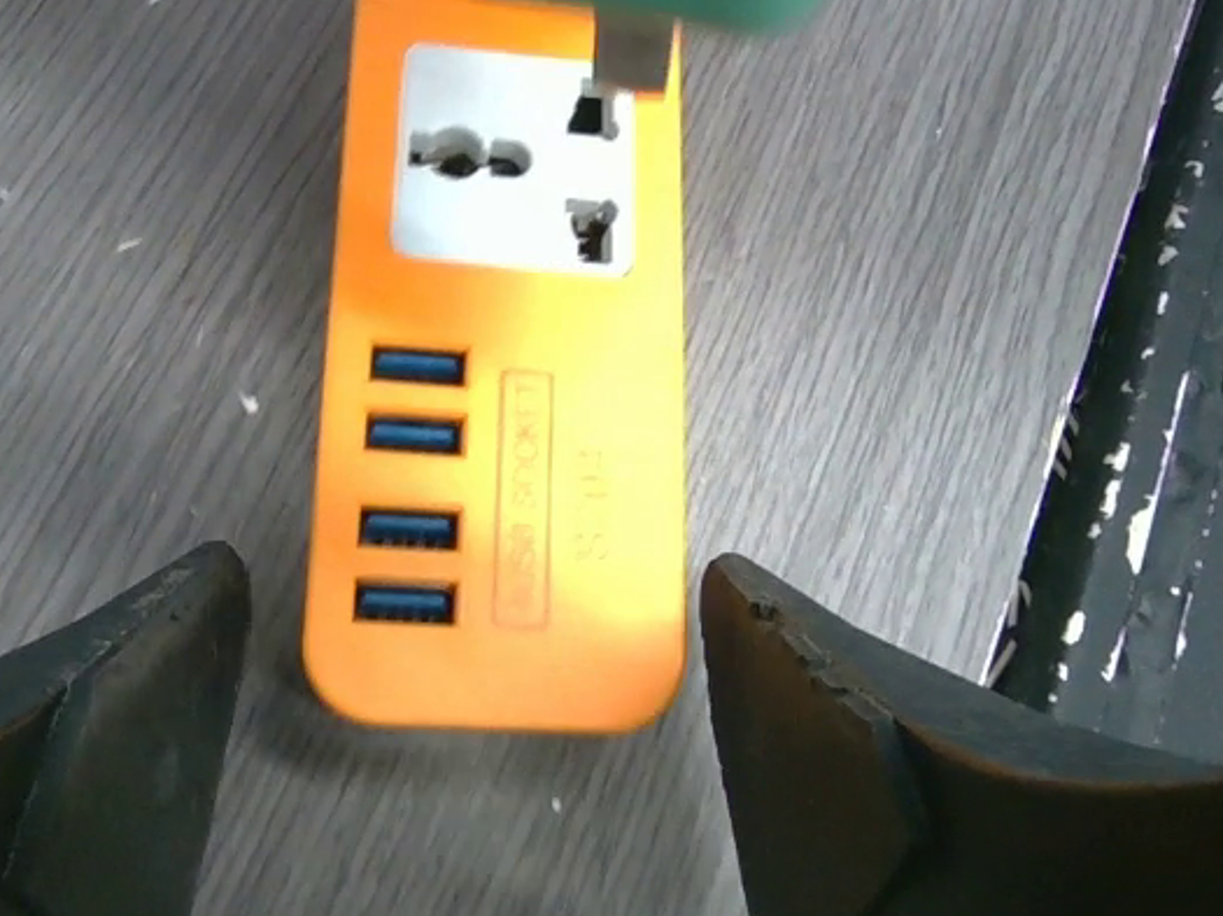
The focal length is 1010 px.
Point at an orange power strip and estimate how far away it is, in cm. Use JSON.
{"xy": [497, 544], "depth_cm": 12.7}
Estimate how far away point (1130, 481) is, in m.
0.177
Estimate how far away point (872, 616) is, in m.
0.165
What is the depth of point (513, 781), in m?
0.150
